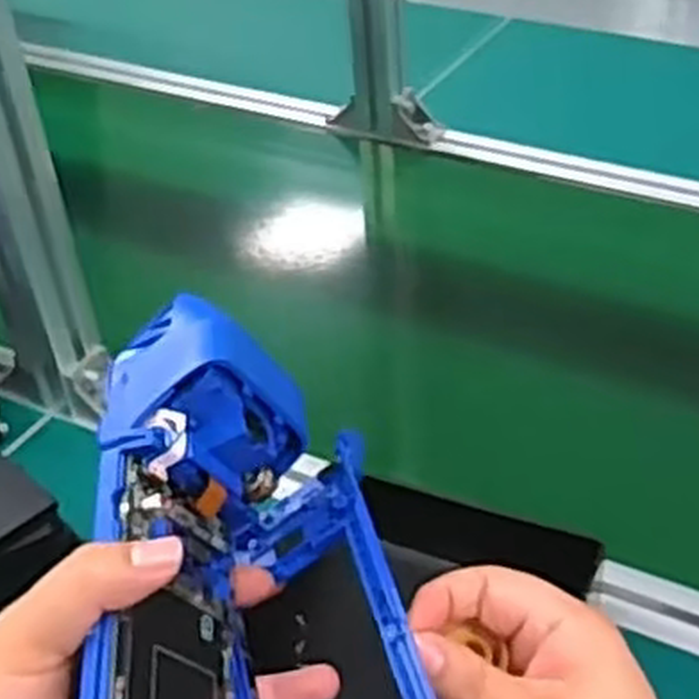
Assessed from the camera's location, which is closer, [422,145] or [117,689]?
[117,689]

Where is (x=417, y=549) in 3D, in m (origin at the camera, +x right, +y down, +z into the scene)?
(0.038, 0.110, 0.592)

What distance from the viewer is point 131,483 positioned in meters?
0.389

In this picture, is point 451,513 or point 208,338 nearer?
point 208,338

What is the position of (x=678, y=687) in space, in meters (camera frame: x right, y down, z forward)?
(0.169, 0.173, 0.540)

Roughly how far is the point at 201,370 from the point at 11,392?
403 mm

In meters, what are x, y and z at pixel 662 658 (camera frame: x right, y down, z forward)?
(0.162, 0.160, 0.546)

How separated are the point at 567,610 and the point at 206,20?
121.1 cm

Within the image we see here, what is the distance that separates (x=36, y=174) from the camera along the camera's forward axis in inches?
25.34

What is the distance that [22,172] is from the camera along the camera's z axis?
637 millimetres

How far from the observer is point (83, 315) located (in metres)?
0.703

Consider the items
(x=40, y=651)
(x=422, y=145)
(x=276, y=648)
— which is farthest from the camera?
(x=422, y=145)

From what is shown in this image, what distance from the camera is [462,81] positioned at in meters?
1.296

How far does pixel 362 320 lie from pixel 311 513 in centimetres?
72.2

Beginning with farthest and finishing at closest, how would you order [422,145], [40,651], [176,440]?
1. [422,145]
2. [176,440]
3. [40,651]

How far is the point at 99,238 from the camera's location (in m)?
1.375

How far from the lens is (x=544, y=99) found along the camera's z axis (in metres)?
1.293

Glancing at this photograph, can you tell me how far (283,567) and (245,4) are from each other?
1.161m

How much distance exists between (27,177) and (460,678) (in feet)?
1.325

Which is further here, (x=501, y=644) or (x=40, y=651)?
(x=501, y=644)

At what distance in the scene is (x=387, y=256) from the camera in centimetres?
111.7

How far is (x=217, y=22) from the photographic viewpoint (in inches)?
57.09

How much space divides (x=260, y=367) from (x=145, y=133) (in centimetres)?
97.2
